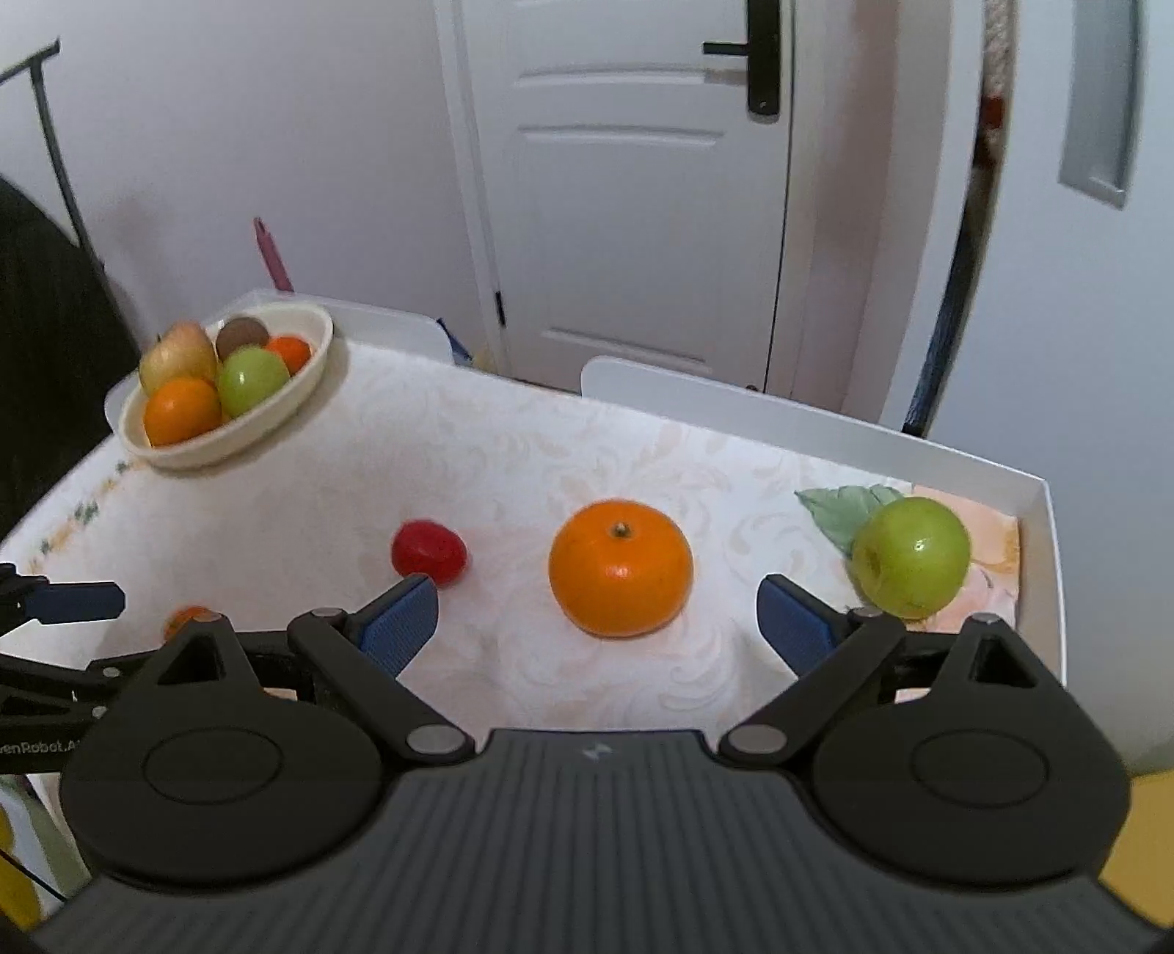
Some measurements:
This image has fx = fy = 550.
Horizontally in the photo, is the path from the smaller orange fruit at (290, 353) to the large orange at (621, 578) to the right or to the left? right
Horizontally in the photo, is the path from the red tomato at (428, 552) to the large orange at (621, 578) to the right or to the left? right
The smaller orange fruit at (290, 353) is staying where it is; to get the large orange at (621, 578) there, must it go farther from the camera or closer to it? farther
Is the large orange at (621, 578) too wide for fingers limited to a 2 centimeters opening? yes
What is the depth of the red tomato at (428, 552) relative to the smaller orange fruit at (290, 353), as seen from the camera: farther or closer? closer
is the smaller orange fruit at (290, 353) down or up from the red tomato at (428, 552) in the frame up
